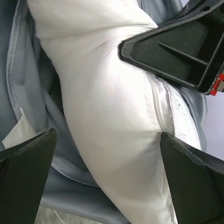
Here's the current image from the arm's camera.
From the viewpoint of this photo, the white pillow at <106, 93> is 14.5 centimeters away.
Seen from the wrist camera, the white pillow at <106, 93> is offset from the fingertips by 0.1 centimeters to the left.
